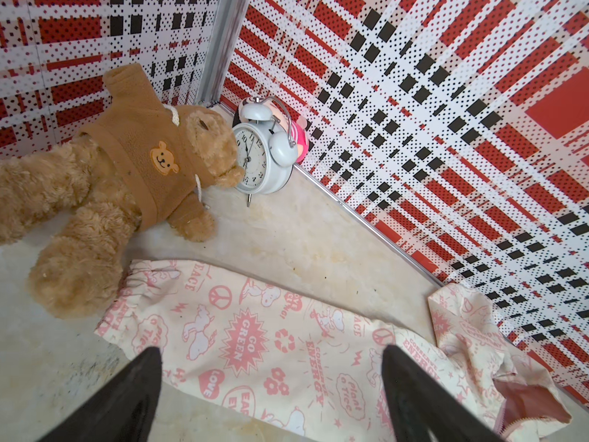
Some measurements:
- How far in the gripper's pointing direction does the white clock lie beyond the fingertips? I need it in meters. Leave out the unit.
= 0.297
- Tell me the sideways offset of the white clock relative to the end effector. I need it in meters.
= 0.003 left
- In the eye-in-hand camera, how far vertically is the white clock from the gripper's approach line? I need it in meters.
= 0.006 up
